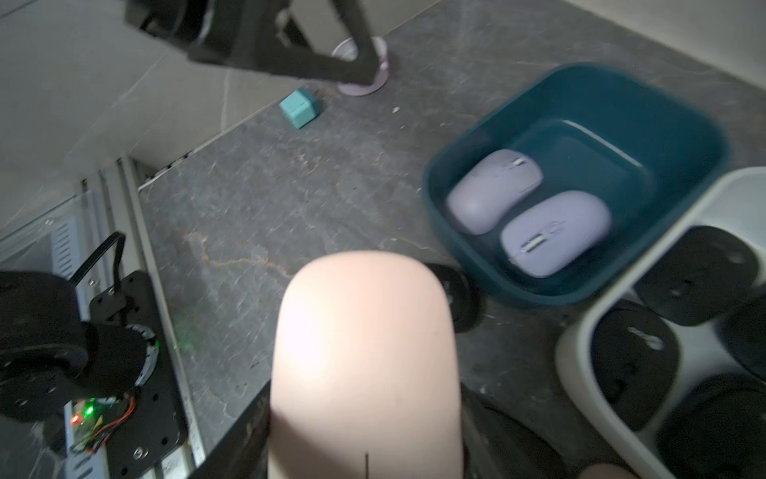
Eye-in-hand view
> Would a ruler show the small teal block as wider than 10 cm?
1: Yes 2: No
2
